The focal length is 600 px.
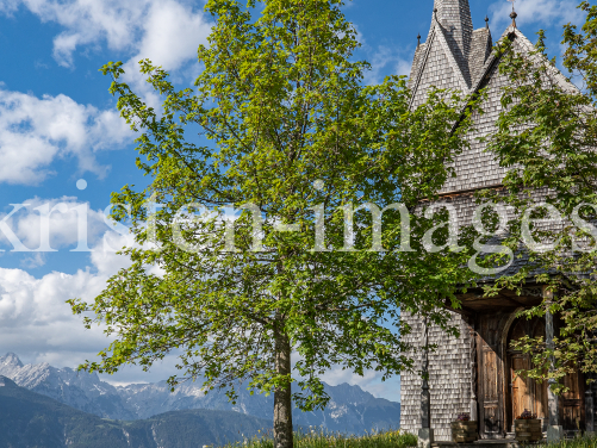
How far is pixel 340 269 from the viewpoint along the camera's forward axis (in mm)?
10306

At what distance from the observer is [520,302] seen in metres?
15.6

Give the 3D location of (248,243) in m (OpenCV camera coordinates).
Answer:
(-0.85, 0.35, 10.93)

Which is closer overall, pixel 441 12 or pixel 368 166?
pixel 368 166

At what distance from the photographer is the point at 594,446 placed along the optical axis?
10.3m

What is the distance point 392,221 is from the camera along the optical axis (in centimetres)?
1105

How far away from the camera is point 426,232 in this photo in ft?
37.6

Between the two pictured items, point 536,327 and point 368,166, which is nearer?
point 368,166

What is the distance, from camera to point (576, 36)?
34.0 ft

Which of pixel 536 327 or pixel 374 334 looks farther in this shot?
pixel 536 327

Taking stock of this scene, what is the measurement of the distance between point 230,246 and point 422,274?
3454mm

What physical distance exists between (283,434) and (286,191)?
15.2 ft

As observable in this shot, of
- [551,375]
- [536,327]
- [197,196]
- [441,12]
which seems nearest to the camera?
[551,375]

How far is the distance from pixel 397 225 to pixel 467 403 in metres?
7.89

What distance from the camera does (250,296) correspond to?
11.1 meters

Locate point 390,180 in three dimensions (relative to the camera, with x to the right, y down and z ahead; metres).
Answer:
(1.81, -0.85, 11.52)

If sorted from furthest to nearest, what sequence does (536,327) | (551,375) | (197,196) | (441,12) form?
(441,12), (536,327), (197,196), (551,375)

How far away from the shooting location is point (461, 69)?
2107 centimetres

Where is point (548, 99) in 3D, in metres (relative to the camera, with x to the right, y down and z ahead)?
(4.39, -2.20, 9.93)

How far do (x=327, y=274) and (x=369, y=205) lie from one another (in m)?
1.47

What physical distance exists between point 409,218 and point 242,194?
3241mm

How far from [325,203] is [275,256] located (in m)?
1.35

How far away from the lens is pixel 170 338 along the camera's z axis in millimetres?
11316
